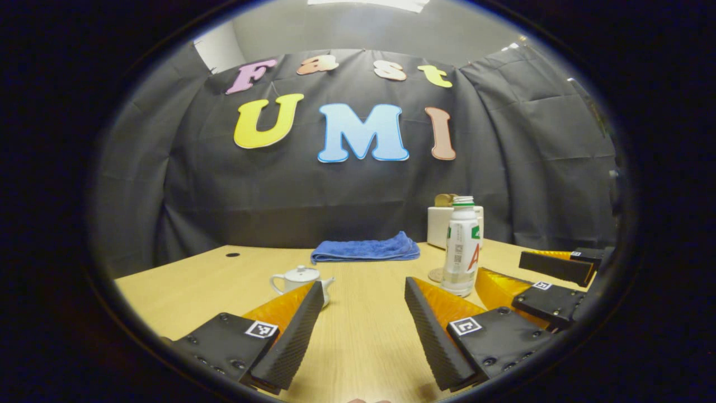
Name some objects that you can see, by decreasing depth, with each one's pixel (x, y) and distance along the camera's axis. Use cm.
1. brown letter I: [442, 149]; 75.9 cm
2. blue letter M: [382, 123]; 73.9 cm
3. yellow letter U: [246, 135]; 67.2 cm
4. blue towel: [400, 247]; 58.8 cm
5. round wooden coaster: [436, 275]; 38.9 cm
6. white teapot: [295, 278]; 26.9 cm
7. white plastic bottle: [460, 267]; 26.4 cm

